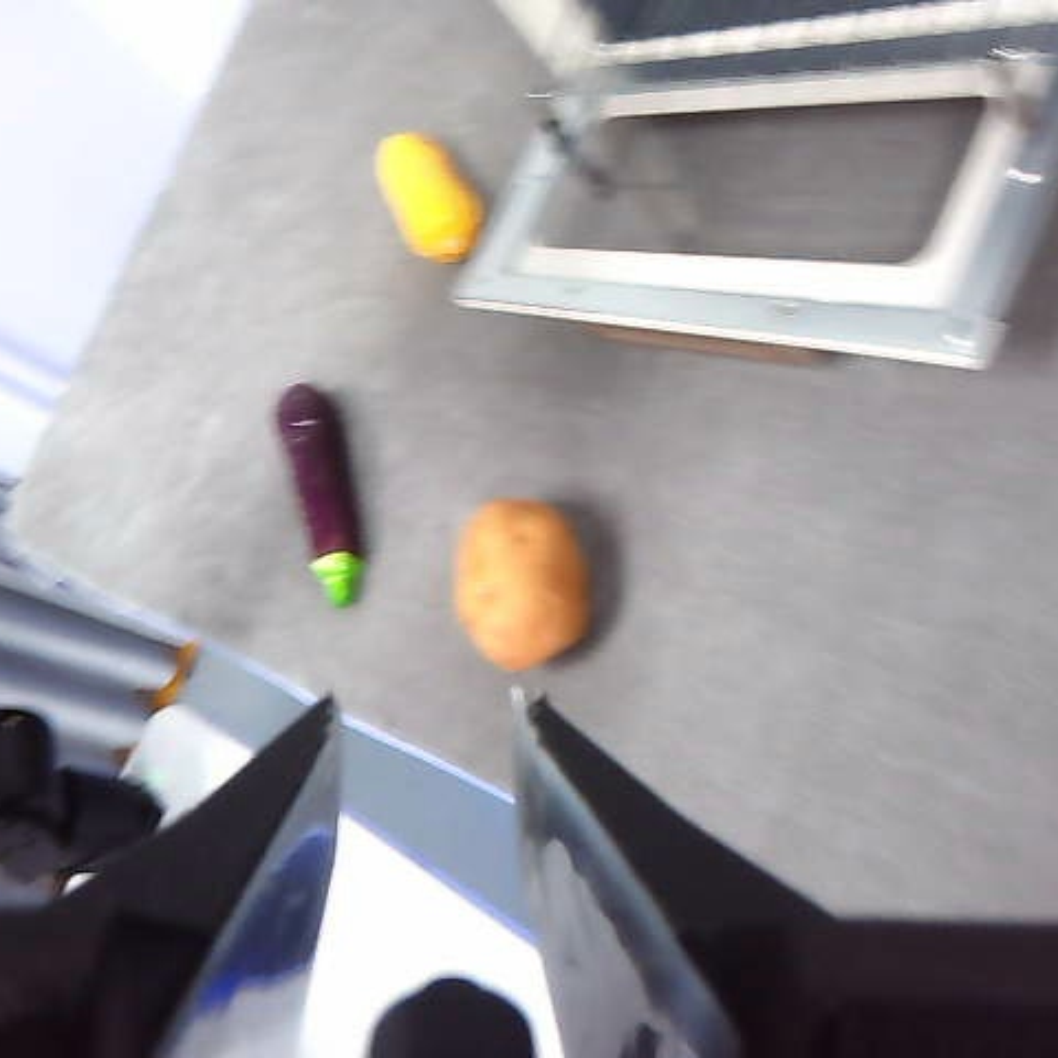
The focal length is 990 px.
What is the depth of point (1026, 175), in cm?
42.9
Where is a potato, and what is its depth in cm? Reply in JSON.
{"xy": [519, 578], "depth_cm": 47.4}
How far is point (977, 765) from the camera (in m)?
0.375
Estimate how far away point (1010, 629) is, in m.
0.386
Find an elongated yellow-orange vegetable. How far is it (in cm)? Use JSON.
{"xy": [435, 208], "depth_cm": 65.1}
